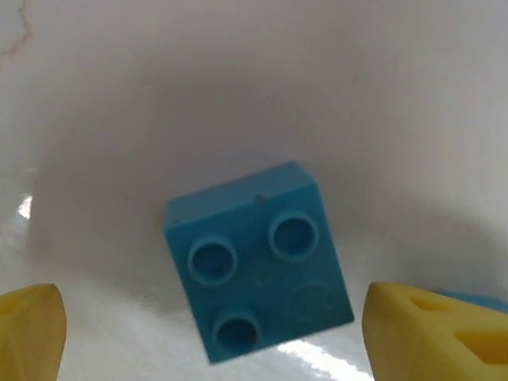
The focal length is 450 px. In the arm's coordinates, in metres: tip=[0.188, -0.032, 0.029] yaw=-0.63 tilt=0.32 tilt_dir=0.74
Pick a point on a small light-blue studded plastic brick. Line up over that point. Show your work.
Small light-blue studded plastic brick: pixel (256, 261)
Going straight down, the gripper lands at: (213, 307)
Gap right in the image ≈ 0.008 m
Gap up in the image ≈ 0.012 m
Image right, in the arm's axes = (cos(yaw), sin(yaw)) = (cos(-0.63), sin(-0.63)) = (0.808, -0.589)
Image up, in the arm's axes = (-sin(yaw), cos(yaw)) = (0.589, 0.808)
Move = gap right × image right + gap up × image up = 0.008 × (0.808, -0.589) + 0.012 × (0.589, 0.808) = (0.014, 0.005) m
New position = tip + move = (0.188, -0.032) + (0.014, 0.005) = (0.202, -0.027) m
Distance to move = √(0.014² + 0.005²) = 0.015 m
Lined up before moving (within 0.02 m)? 0.015 < 0.02, so yes
